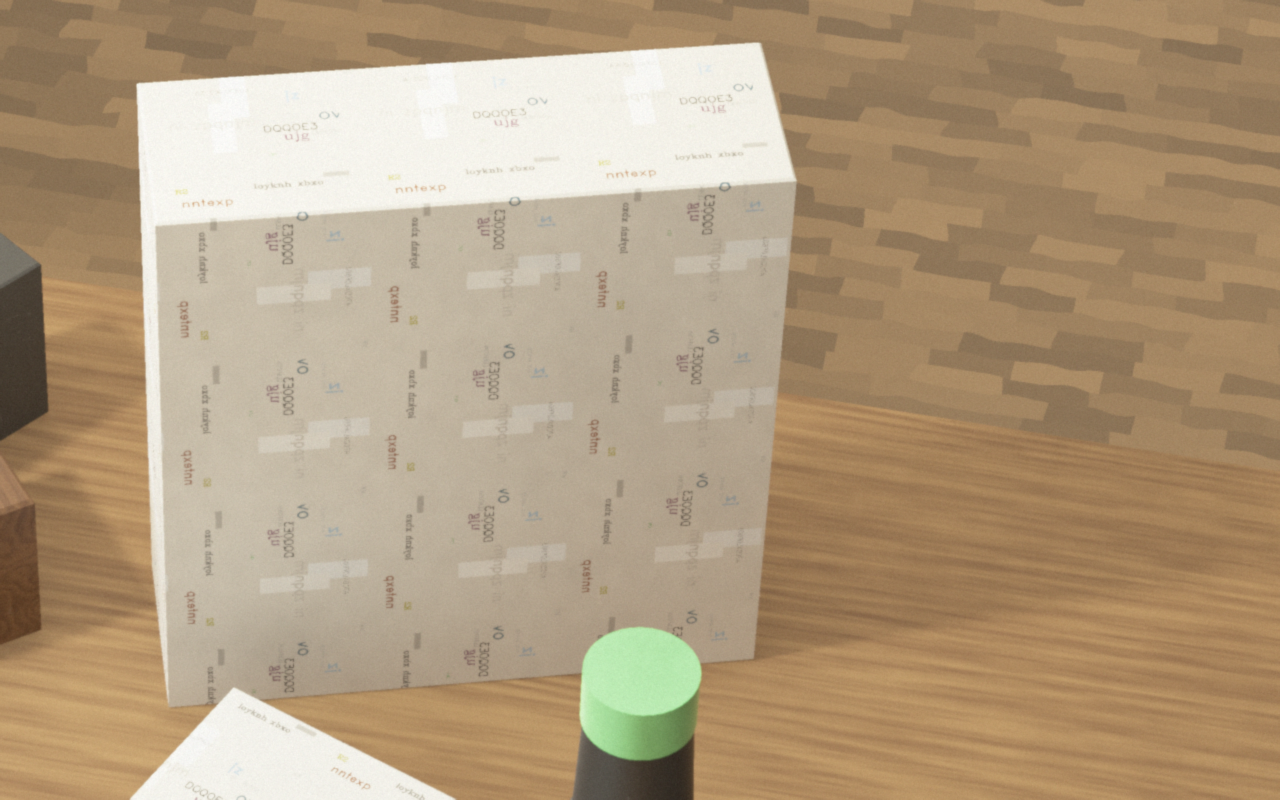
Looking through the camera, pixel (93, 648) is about 5.3 ft away.
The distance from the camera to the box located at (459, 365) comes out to 4.9 ft.
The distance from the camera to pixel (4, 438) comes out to 5.5 ft.
